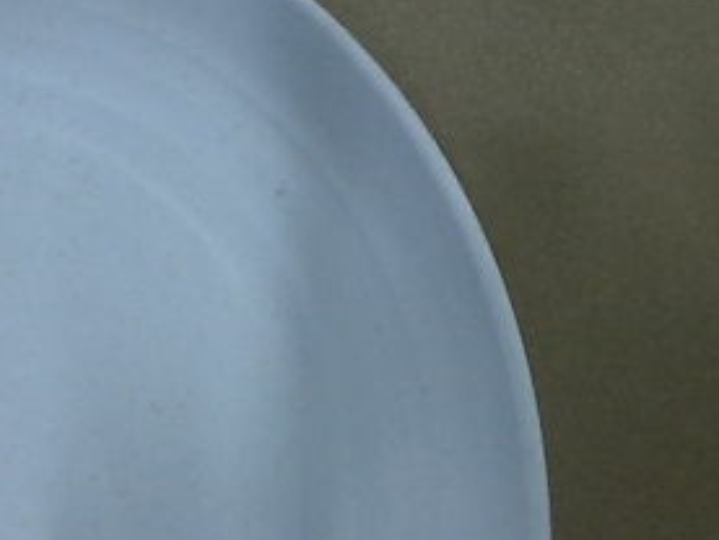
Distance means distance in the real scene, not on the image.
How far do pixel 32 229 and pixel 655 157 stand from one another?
112 millimetres

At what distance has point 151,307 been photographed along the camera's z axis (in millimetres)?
211

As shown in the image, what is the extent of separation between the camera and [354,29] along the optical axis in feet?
0.73

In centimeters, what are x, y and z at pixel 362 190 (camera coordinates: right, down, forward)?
(0.0, -1.3, 20.0)

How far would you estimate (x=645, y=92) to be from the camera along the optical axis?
0.21 meters

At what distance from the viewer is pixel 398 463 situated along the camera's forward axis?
19.6 centimetres

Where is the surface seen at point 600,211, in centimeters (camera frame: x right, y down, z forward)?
(4.2, -1.0, 20.8)

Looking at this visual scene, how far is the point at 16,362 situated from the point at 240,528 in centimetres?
4.9

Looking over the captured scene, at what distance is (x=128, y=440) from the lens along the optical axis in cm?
20.7

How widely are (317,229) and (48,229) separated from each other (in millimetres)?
50

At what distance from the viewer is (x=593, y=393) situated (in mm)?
203

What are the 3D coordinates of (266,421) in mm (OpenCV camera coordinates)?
(-16, 25, 204)

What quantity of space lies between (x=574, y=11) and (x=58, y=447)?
11.9 cm

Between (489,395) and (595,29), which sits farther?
(595,29)

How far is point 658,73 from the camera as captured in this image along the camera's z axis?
0.696 feet

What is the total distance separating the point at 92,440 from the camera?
0.682ft

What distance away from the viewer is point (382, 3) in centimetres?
22.2

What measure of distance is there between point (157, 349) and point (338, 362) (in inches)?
1.27
